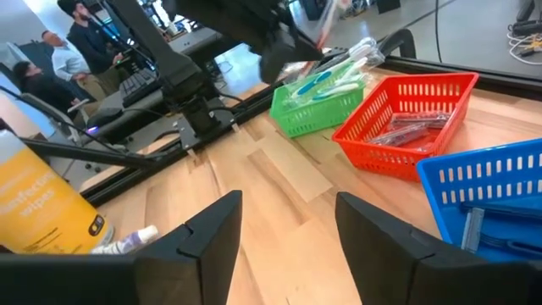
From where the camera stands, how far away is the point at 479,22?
7.695 feet

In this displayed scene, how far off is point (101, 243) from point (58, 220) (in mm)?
72

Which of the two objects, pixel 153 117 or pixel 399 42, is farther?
pixel 153 117

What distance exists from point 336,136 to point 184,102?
0.342 m

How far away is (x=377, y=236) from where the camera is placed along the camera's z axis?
0.074 meters

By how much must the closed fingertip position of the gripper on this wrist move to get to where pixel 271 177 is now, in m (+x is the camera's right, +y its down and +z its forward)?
(-0.006, 0.018, 0.303)

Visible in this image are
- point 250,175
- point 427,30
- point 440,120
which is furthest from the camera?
point 427,30

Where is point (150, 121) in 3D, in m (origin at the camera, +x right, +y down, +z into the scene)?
(-0.369, -0.099, 0.856)

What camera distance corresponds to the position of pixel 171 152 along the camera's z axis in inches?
22.89

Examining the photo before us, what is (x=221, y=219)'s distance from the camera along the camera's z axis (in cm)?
7.8

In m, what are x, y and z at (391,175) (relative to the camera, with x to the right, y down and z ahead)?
(0.143, 0.026, 0.317)

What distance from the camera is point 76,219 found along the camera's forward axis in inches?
15.76

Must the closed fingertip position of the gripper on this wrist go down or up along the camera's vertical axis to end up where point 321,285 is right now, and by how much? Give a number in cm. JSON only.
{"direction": "down", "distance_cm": 10.3}

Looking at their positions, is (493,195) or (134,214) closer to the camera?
(493,195)

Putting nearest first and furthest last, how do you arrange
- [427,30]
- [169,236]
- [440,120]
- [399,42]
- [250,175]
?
[169,236] < [440,120] < [250,175] < [399,42] < [427,30]

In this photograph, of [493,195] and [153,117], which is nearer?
[493,195]

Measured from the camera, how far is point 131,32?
49.6cm

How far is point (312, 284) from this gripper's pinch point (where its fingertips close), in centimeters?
18.4

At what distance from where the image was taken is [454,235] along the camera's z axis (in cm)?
23.4

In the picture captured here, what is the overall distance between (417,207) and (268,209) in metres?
0.174

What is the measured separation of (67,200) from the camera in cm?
39.6

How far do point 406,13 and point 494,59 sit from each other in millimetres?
1685

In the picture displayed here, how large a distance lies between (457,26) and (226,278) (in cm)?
314.6

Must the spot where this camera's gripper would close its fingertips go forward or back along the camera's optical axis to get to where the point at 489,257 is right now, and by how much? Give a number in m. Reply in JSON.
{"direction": "forward", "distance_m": 0.104}

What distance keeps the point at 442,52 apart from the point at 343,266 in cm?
253.6

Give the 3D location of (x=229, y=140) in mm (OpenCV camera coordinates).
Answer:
(-79, -27, 564)

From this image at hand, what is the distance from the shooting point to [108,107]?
942 millimetres
